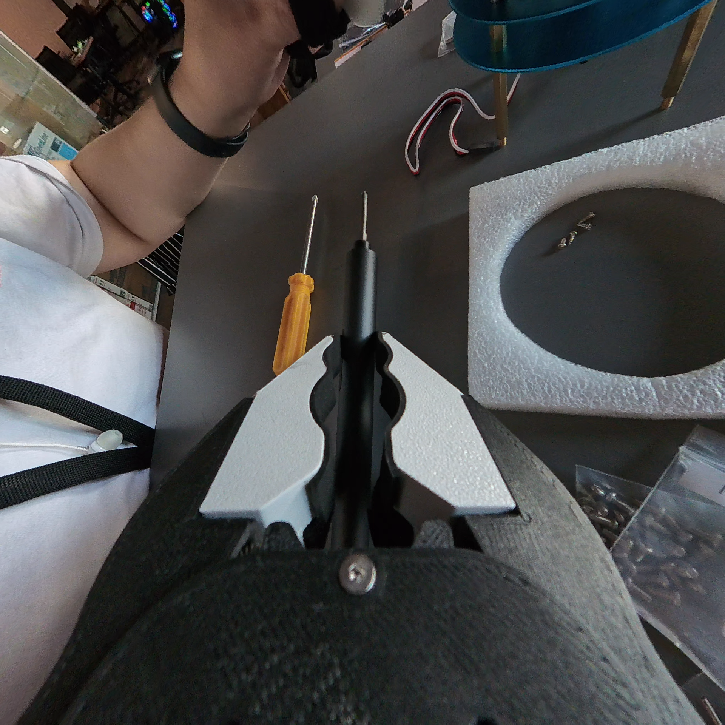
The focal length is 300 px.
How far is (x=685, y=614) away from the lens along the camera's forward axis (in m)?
0.087

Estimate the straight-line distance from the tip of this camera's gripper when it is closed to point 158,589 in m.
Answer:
0.119

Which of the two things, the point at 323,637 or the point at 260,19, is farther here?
the point at 260,19

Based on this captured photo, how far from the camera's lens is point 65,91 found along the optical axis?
2.551m

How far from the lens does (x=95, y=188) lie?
262 mm

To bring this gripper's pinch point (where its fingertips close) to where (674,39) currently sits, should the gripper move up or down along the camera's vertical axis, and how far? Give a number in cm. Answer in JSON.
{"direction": "up", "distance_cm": 15.0}

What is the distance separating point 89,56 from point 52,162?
6.167 metres

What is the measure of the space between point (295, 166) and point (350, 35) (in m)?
1.145

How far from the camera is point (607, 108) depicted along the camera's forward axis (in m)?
0.157

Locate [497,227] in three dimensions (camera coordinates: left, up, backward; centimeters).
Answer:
(-6.5, 6.5, -14.7)

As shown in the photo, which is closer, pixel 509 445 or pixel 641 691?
pixel 641 691

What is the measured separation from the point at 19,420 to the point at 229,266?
0.549 feet

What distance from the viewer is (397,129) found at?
0.225 meters

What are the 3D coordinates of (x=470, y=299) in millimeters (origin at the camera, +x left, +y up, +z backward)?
(-50, 29, -141)

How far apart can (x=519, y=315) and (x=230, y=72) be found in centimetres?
22.8

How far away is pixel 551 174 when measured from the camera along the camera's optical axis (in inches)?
5.69

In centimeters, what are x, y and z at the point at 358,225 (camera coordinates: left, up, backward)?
(0.3, 9.4, -20.9)

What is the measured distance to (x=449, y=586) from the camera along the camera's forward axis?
0.049 m

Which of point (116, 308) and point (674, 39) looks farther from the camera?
point (116, 308)

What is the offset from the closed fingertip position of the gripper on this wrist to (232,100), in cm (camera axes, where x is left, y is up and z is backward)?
(8.6, 16.4, -5.3)

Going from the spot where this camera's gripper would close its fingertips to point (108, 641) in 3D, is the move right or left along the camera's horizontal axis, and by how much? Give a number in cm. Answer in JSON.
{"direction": "left", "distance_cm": 3.7}

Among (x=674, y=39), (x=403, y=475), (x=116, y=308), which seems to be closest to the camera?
(x=403, y=475)

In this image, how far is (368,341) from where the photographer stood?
5.60 inches

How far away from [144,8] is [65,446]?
256.50 inches

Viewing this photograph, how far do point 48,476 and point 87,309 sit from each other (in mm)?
128

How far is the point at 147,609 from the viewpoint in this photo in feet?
0.162

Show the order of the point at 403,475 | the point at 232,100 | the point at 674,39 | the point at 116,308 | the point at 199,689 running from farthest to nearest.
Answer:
the point at 116,308 > the point at 232,100 > the point at 674,39 > the point at 403,475 > the point at 199,689
